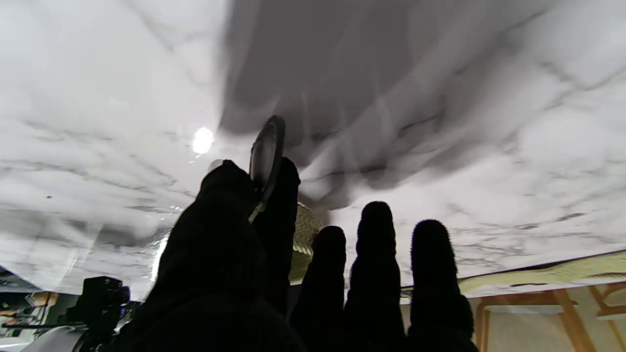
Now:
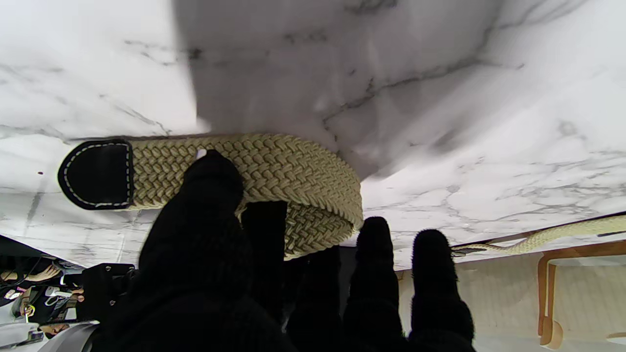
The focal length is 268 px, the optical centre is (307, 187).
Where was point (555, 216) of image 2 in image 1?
[473, 267]
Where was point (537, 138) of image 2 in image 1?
[438, 211]
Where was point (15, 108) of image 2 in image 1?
[60, 154]
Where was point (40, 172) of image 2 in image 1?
[49, 196]
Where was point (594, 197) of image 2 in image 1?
[495, 254]
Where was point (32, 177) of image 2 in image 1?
[38, 199]
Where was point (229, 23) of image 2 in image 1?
[236, 133]
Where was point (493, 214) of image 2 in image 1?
hidden
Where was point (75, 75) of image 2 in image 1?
[120, 143]
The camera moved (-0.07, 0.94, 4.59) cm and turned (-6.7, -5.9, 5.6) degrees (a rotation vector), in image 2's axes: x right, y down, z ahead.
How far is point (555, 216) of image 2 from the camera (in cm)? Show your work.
In image 1: (473, 267)
Lens distortion: small
Without the rotation = (473, 267) rotated by (6.7, 5.9, -5.6) degrees = (515, 220)
Disparity in x = 515 - 555 = -40 px
Pixels from centre = 515 - 307 = 208 px
Depth = (focal length * move right - pixels from centre * move ahead) / disparity = (268 * (-0.07) - 208 * 4.59) / (-40) = (-18.76 - 954.72) / (-40) = -973.48 / (-40) = 24.3 cm
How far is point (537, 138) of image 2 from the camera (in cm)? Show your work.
In image 1: (438, 211)
Lens distortion: small
Without the rotation = (438, 211) rotated by (6.7, 5.9, -5.6) degrees = (474, 165)
Disparity in x = 474 - 537 = -63 px
Pixels from centre = 474 - 307 = 167 px
Depth = (focal length * move right - pixels from centre * move ahead) / disparity = (268 * (-0.07) - 167 * 4.59) / (-63) = (-18.76 - 766.53) / (-63) = -785.29 / (-63) = 12.5 cm
